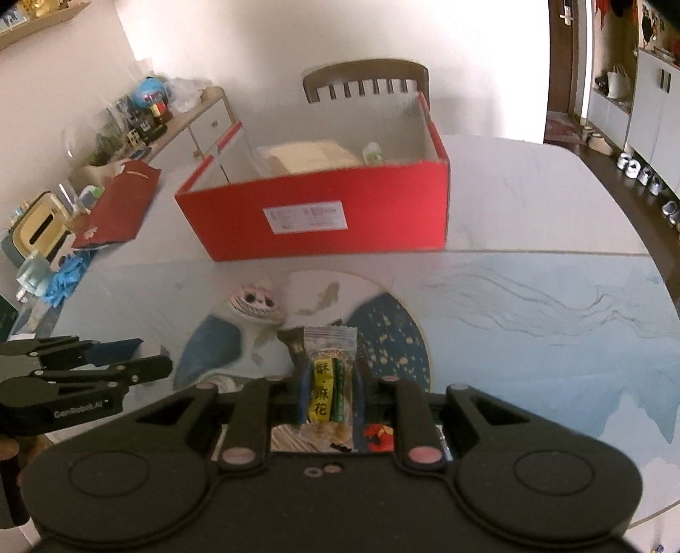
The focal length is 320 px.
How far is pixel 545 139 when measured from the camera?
5.863 ft

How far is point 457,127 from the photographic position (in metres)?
1.065

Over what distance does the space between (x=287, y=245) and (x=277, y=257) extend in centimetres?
2.7

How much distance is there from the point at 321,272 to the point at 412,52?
1.013 metres

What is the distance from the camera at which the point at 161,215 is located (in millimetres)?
509

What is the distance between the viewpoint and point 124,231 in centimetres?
48.9

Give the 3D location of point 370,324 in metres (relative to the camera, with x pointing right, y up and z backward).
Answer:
(0.033, -0.032, -0.281)

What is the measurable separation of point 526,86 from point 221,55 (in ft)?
3.863

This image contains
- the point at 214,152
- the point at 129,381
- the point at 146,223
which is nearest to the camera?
the point at 129,381

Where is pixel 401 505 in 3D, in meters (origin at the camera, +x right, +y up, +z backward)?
(0.011, -0.036, -0.043)

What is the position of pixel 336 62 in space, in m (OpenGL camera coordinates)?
(0.008, 0.822, -0.933)

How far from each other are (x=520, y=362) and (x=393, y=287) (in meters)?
0.139

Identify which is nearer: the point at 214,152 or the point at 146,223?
the point at 214,152

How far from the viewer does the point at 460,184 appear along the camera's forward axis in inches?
15.07

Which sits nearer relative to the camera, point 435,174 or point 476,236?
point 435,174

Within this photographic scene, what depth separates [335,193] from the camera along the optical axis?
0.907 feet

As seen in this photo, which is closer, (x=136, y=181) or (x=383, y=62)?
(x=136, y=181)

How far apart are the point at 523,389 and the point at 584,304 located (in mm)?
118

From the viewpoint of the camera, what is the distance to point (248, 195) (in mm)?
289

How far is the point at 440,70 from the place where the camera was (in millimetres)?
893

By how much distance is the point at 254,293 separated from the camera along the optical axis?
0.948 feet

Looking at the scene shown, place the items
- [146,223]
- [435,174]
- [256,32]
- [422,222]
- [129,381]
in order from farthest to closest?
1. [256,32]
2. [146,223]
3. [422,222]
4. [435,174]
5. [129,381]
